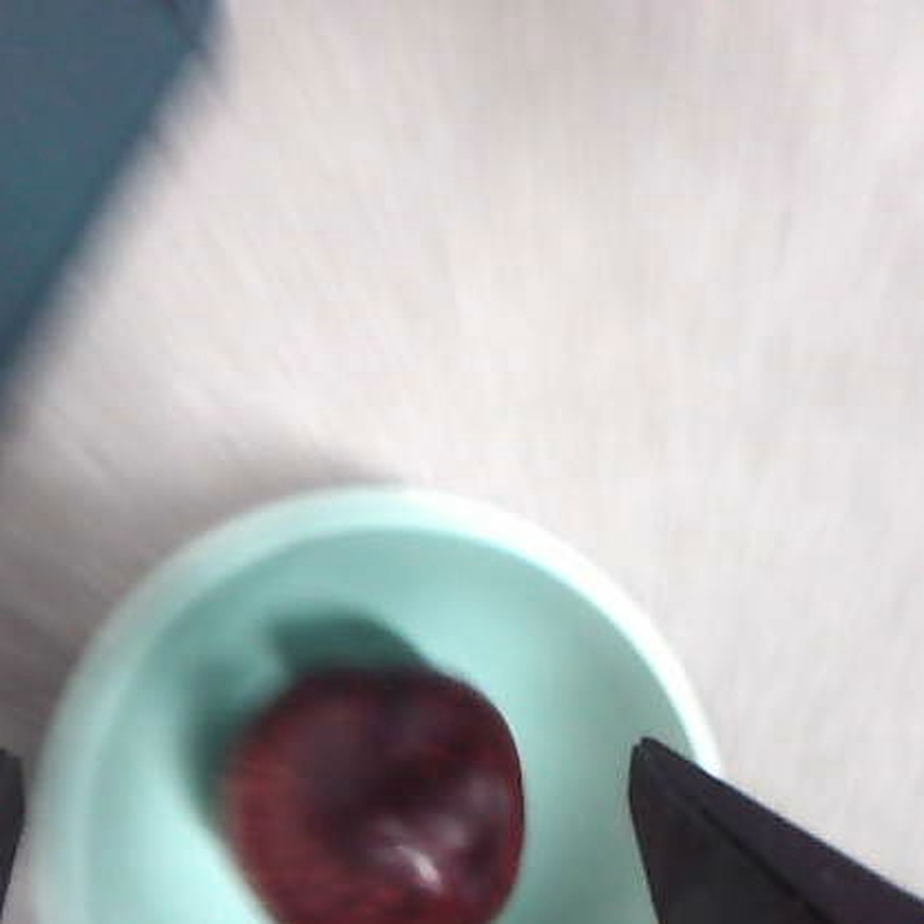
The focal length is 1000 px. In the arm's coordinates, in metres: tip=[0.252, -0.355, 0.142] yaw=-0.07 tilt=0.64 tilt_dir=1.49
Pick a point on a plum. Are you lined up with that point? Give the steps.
Plum: pixel (374, 816)
Spot straight below the gripper: (334, 789)
Gap right in the image ~ 0.007 m
Gap up in the image ~ -0.005 m
Image right, in the arm's axes = (cos(yaw), sin(yaw)) = (cos(-0.07), sin(-0.07)) = (0.998, -0.070)
Image up, in the arm's axes = (-sin(yaw), cos(yaw)) = (0.070, 0.998)
Move = gap right * image right + gap up * image up = 0.007 * (0.998, -0.070) + (-0.005) * (0.070, 0.998) = (0.007, -0.005) m
Target = tip + move = (0.252, -0.355) + (0.007, -0.005) = (0.259, -0.360) m
Distance to move = sqrt(0.007**2 + (-0.005)**2) = 0.009 m
Lined up (within 0.02 m)? 0.009 < 0.02, so yes
